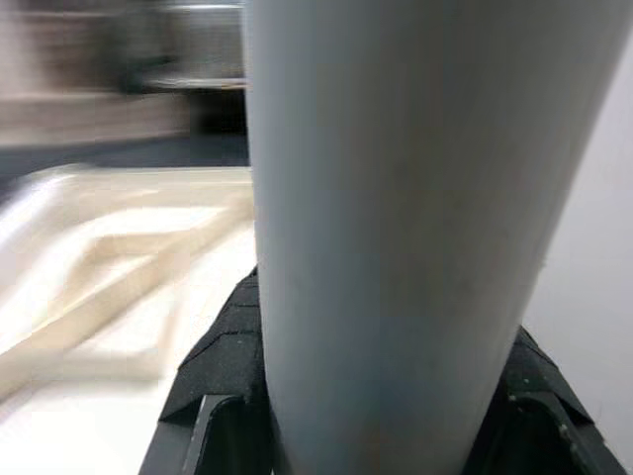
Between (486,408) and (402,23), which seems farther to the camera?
(486,408)

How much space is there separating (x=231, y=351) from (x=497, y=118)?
50 millimetres

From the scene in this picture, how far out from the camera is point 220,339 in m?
0.066

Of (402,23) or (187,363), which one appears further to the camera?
(187,363)

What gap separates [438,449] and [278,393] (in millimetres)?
25

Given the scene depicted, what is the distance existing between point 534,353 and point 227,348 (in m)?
0.050

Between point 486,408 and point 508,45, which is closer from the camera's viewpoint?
point 508,45

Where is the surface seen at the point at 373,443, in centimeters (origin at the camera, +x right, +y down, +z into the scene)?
(0.8, 3.0, 5.7)

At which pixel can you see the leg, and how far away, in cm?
[395,227], 4.9 cm

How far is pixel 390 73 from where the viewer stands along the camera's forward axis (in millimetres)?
41

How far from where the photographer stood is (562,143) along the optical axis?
46 millimetres

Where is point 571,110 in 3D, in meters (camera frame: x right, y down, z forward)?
(0.028, -0.014, 0.044)

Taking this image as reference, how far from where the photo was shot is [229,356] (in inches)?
2.48

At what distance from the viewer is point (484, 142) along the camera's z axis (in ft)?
0.146

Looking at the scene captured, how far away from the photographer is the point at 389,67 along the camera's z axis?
0.041 meters

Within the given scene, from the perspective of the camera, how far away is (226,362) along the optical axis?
0.062 metres

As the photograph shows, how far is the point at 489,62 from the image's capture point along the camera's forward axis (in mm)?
41

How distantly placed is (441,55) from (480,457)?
58mm
